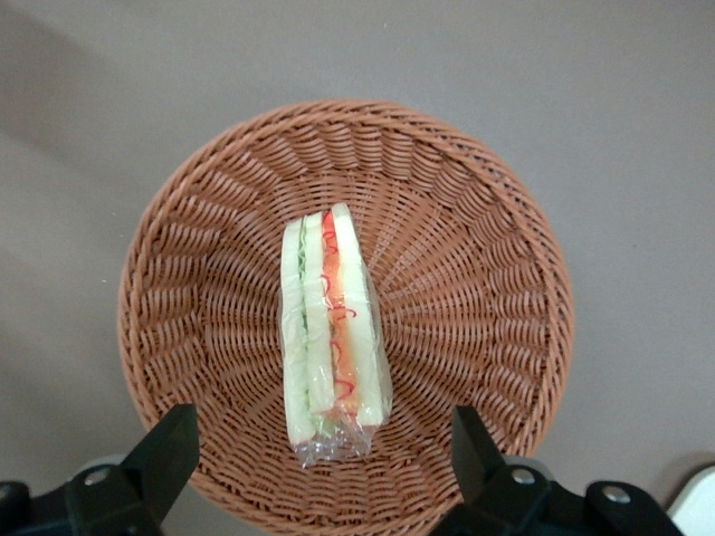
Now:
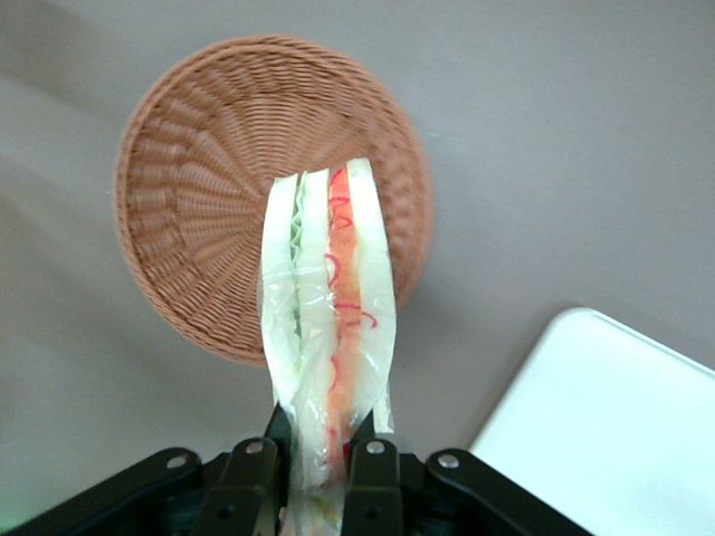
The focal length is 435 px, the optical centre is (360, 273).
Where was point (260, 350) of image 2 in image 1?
[313, 517]
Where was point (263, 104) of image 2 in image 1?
[333, 183]
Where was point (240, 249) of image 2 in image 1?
hidden
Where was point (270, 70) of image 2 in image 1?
[356, 144]
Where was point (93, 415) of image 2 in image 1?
out of view
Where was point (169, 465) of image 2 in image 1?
on the gripper
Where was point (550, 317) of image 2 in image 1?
[683, 470]
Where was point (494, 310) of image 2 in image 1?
[612, 458]
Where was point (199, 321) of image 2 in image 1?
[227, 473]
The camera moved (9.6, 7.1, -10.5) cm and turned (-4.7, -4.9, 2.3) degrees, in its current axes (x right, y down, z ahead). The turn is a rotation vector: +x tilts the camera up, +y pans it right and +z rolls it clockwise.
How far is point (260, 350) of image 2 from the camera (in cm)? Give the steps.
In image 1: (313, 517)
Lens distortion: small
Corrected for the turn = (313, 517) rotated by (4.7, 4.9, -2.3) degrees = (360, 472)
Shift in y = 472 - 350 = 122 px
Pixels from centre = 472 - 273 = 199 px
Depth = (focal length × move down - pixels from centre × move ahead) / shift = (435 × 7.1 - 199 × (-10.5)) / 122 = (3088.5 - (-2089.5)) / 122 = 5178 / 122 = 42.4 cm
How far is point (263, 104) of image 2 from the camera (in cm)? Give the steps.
In image 1: (333, 183)
Lens distortion: small
Corrected for the turn = (333, 183) rotated by (4.7, 4.9, -2.3) degrees = (366, 146)
Shift in x = 366 - 263 = 103 px
Pixels from centre = 366 - 360 = 6 px
Depth = (focal length × move right - pixels from centre × move ahead) / shift = (435 × 9.6 - 6 × (-10.5)) / 103 = (4176 - (-63)) / 103 = 4239 / 103 = 41.2 cm
